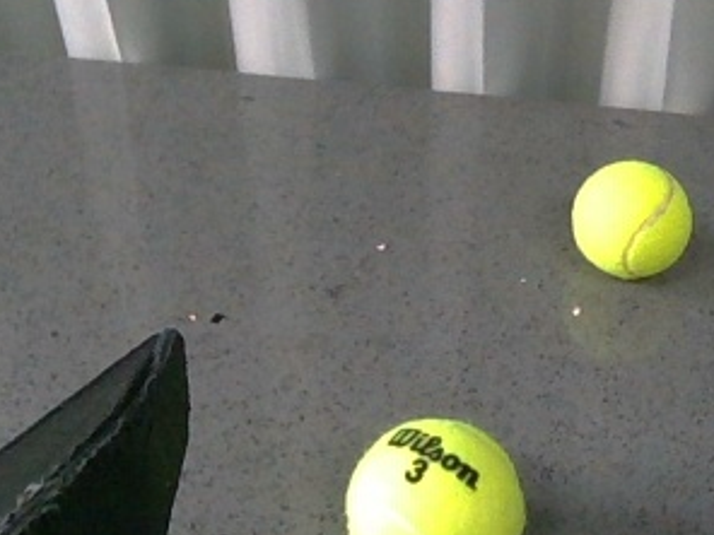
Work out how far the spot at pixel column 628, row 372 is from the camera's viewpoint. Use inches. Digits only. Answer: 18.5
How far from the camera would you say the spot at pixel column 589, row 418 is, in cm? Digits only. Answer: 44.6
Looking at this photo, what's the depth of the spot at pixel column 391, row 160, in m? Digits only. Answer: 0.642
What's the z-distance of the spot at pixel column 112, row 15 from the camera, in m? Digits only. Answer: 0.727
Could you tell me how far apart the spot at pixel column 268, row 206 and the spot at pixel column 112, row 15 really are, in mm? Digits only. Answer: 235
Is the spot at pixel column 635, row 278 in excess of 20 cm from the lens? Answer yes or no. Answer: yes
